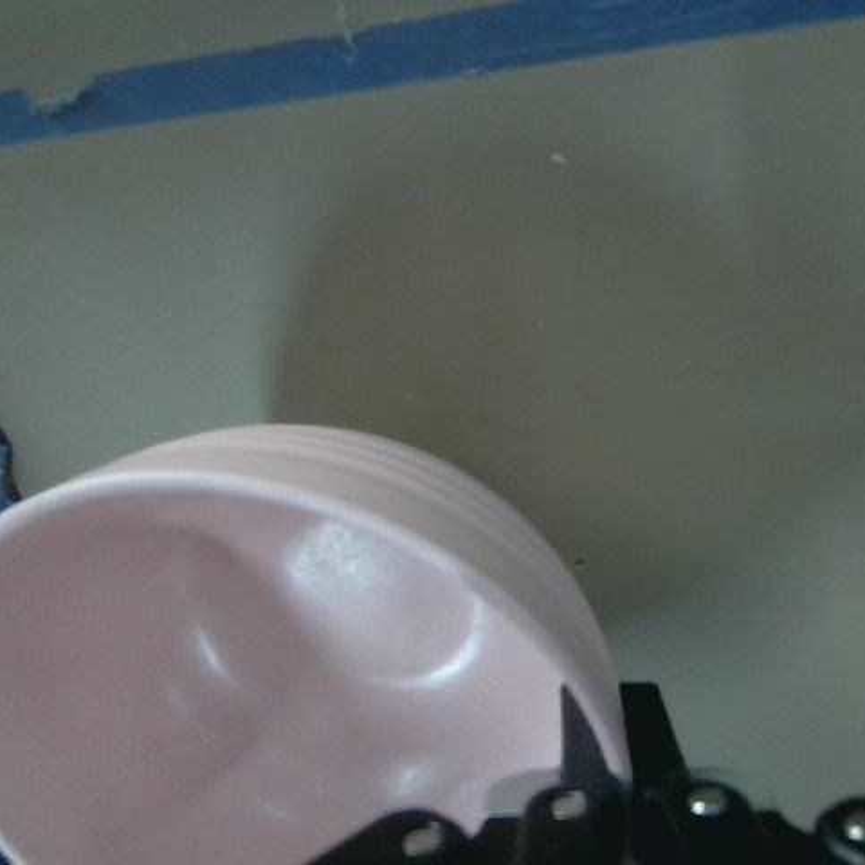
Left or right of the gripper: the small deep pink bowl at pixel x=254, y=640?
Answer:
Left.
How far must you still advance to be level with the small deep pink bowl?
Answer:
1.6 centimeters.
